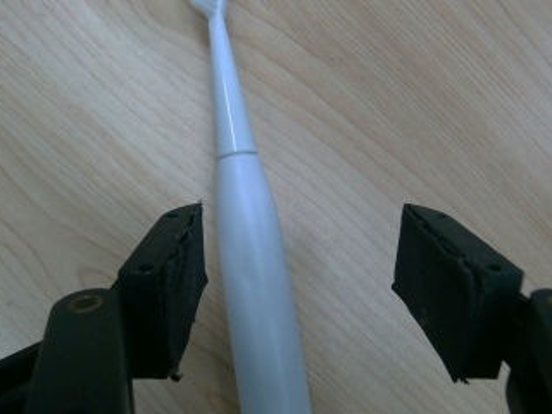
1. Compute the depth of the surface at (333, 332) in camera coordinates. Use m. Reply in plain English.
Roughly 0.153 metres from the viewpoint.
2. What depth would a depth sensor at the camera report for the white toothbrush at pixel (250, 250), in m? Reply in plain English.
0.129 metres from the camera.
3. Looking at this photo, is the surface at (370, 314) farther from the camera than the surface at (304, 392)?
yes
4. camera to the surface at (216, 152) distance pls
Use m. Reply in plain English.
The camera is 0.139 metres from the surface at (216, 152).
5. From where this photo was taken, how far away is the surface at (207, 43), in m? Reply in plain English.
The surface at (207, 43) sits about 0.157 metres away.
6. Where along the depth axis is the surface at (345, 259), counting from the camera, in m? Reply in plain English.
About 0.157 metres from the camera.
